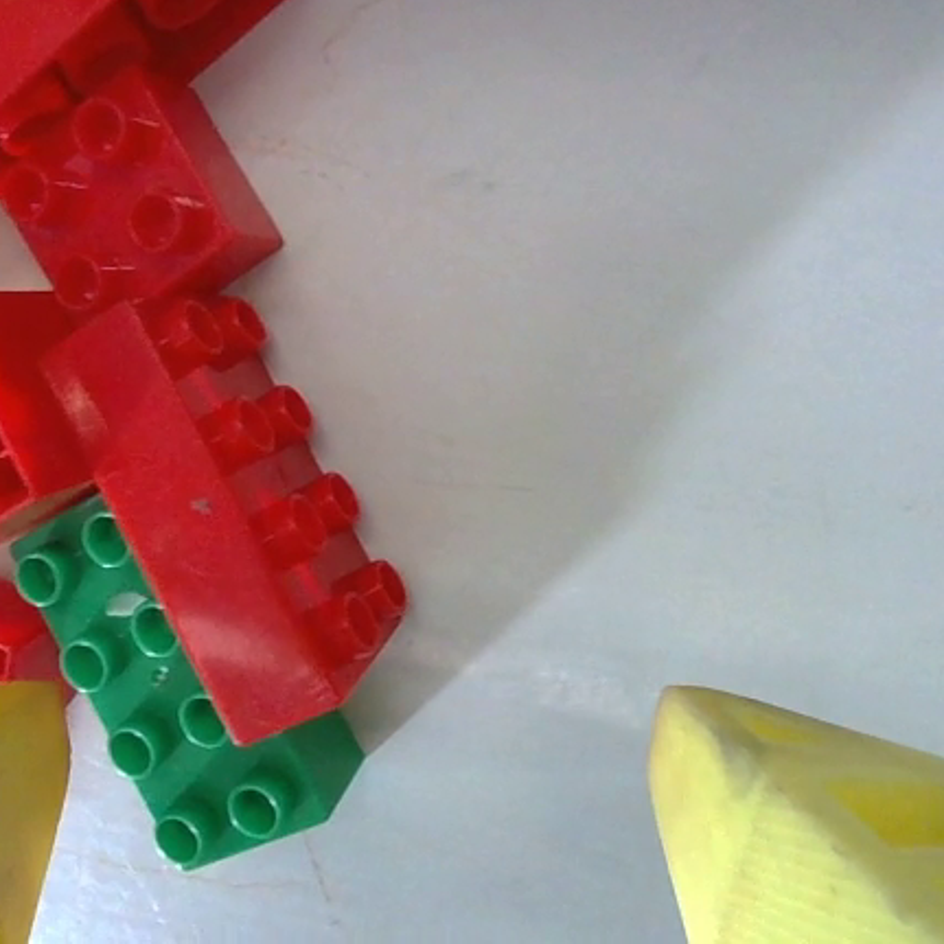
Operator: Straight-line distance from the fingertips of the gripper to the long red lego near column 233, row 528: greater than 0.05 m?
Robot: Nope
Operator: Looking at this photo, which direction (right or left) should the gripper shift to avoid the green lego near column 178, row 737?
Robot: Right
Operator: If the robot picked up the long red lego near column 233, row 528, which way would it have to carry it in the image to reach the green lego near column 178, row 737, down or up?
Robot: Down
